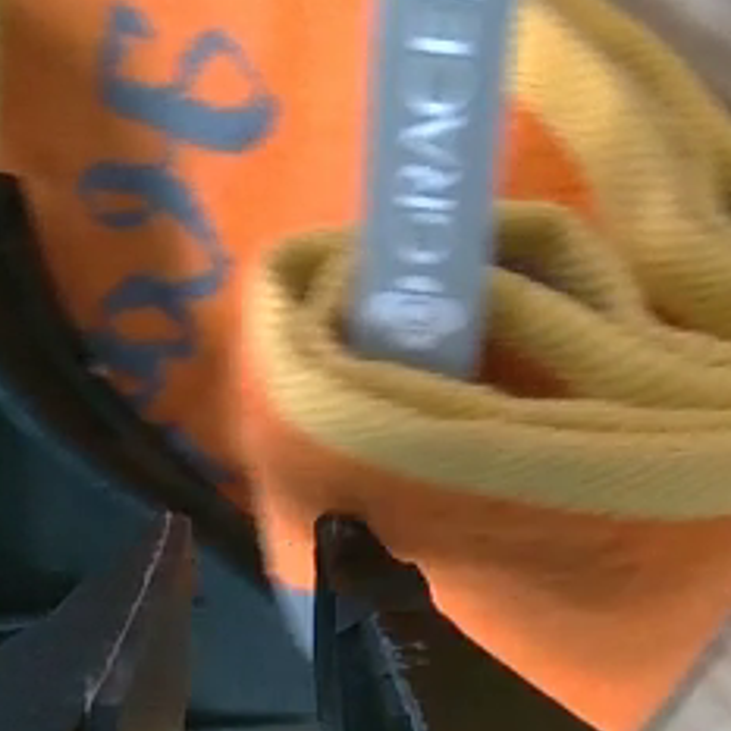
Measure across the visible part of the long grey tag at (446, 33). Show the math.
True span ~ 1.2 cm
Opposite edges: (376, 28), (507, 39)
Apparent span = sqrt((507 - 376)**2 + (39 - 28)**2) = 131 px
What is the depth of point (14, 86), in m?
0.229
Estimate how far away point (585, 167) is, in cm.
13.6
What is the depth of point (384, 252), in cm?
11.8
